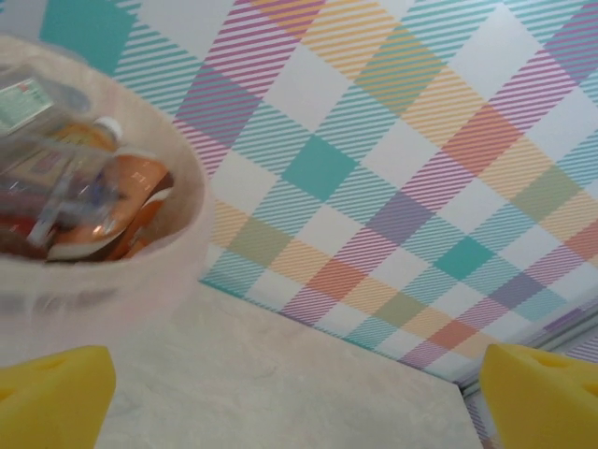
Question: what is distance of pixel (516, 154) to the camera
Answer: 568 millimeters

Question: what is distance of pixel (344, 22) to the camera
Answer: 444 millimeters

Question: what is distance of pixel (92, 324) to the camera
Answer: 270 millimeters

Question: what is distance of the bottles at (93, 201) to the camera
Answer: 277 millimeters

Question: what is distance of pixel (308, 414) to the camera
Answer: 610 millimeters

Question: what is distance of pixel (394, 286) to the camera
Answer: 737 millimeters

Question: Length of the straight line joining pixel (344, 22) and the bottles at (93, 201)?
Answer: 355 millimeters

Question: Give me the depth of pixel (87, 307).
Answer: 248 millimeters

